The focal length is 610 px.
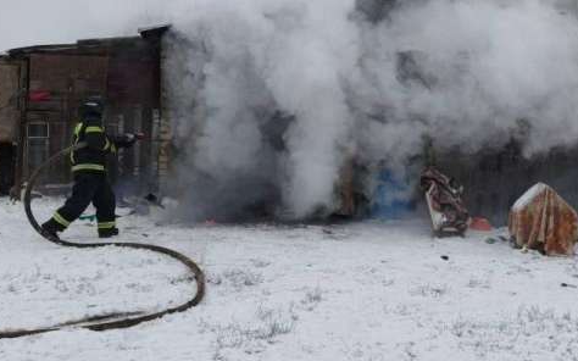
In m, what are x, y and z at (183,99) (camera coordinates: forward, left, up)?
(11.17, 1.87, 1.46)

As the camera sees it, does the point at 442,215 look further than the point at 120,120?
No

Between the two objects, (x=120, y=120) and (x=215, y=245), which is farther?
(x=120, y=120)

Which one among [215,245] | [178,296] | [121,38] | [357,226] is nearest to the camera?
[178,296]

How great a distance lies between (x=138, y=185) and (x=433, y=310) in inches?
343

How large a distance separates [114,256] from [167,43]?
190 inches

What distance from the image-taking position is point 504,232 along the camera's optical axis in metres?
10.1

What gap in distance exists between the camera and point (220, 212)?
1138 cm

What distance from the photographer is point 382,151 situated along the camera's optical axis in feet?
34.3

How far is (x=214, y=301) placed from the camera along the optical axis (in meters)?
6.19

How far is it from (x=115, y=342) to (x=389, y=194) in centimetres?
664

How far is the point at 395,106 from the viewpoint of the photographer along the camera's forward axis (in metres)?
10.2

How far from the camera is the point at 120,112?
13041mm

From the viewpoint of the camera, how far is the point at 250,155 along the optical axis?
1109cm

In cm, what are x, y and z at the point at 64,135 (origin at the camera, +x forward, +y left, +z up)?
(1439, 506, 101)

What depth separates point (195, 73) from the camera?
11031mm

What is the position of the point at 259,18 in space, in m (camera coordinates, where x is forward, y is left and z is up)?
(10.33, 0.48, 2.73)

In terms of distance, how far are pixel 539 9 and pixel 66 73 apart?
1026cm

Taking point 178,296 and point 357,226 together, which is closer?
point 178,296

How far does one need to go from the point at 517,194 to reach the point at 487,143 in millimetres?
1210

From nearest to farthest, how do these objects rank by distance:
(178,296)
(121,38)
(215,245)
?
1. (178,296)
2. (215,245)
3. (121,38)

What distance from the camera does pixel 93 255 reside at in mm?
8057

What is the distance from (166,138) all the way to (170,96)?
76 cm
